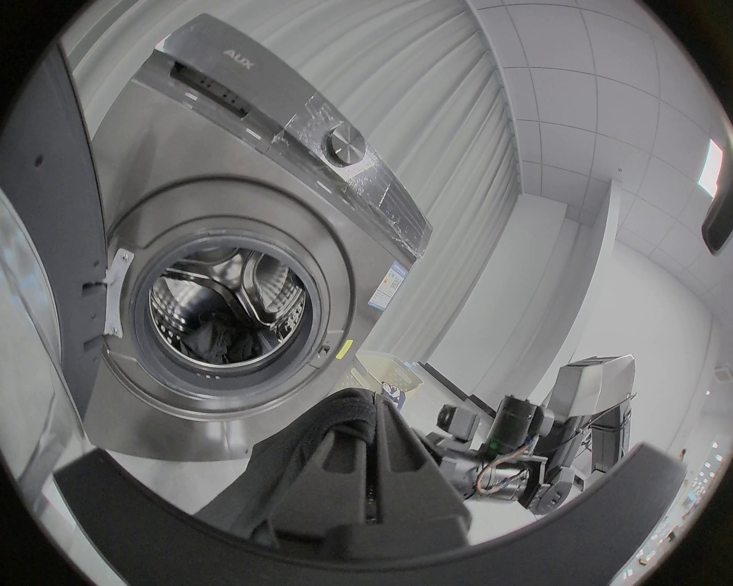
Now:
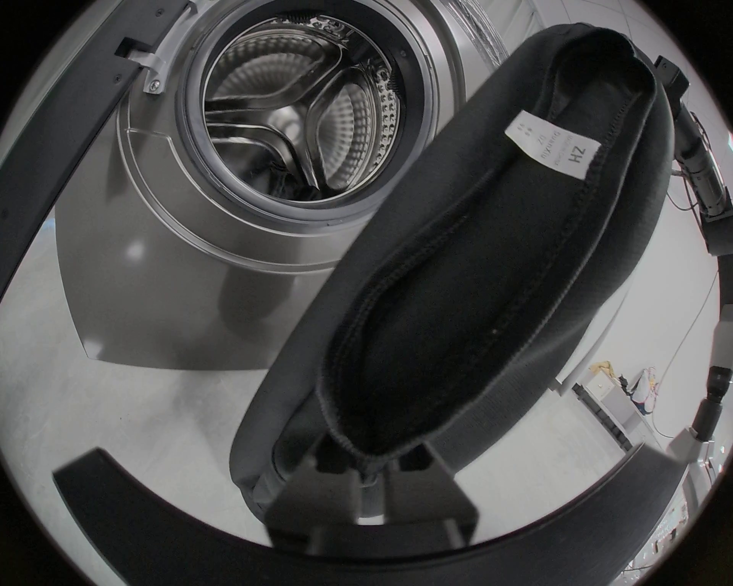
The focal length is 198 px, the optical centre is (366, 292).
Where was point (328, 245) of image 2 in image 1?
[248, 405]
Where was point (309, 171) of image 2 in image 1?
[249, 306]
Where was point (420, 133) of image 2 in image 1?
[310, 333]
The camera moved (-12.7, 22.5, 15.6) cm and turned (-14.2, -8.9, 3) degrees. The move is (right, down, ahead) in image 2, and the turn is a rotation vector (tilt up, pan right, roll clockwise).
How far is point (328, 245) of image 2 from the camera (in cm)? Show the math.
Match in image 1: (248, 405)
Lens distortion: too large to triangulate
Depth by eye: about 27.8 cm
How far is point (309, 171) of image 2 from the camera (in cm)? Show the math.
Match in image 1: (249, 306)
Lens distortion: too large to triangulate
Depth by eye: about 44.1 cm
